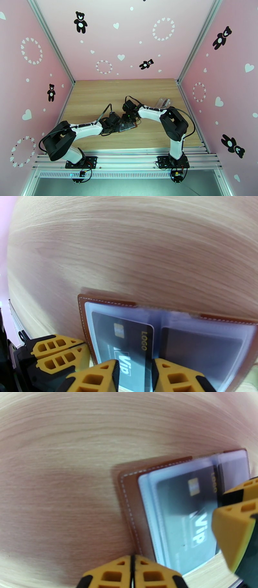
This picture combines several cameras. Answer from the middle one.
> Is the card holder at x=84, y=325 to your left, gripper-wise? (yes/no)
yes
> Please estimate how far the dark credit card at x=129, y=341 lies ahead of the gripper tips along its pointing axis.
Roughly 1.4 cm.
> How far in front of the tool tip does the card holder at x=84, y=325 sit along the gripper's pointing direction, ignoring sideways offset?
It's 4.3 cm.
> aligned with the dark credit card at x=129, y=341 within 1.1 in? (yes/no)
yes
